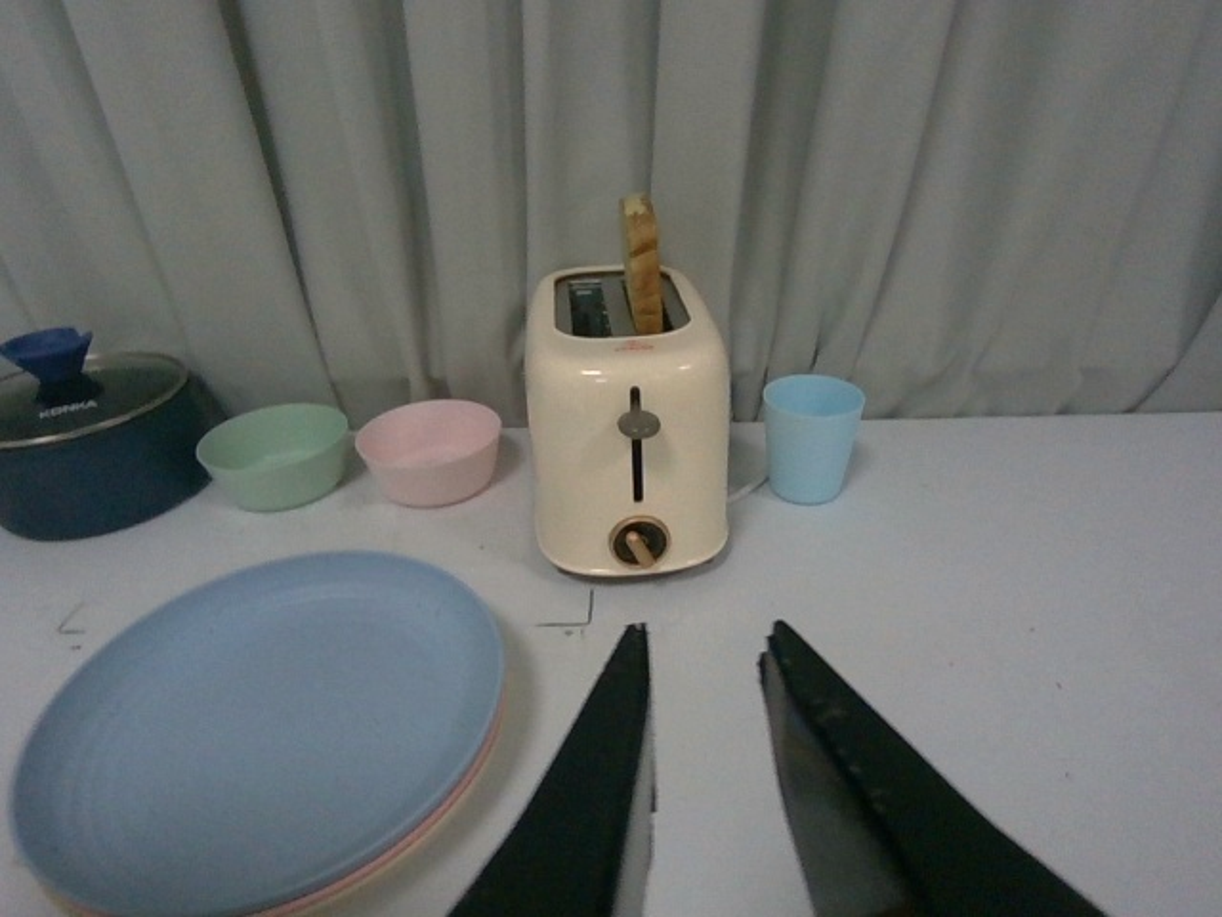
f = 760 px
where is the toaster at column 625, row 405 relative to the blue plate at column 273, row 726 in camera left/right, up/down, forward/back terms? (in m)
0.192 m right, 0.178 m up, 0.038 m forward.

Given the dark pot lid at column 121, row 386, is the blue plate at column 273, row 726 down or up from it in the picture?
Down.

what sideways direction should the dark pot lid at column 121, row 386 move in to be centred in the image horizontally?
Right.

is a 0.07 m opening between the fingers wide enough for the toaster at column 625, row 405?
No.

To get to the dark pot lid at column 121, row 386, which way along the depth axis does the blue plate at column 273, row 726 move, closer to the camera or farther from it?
Farther.

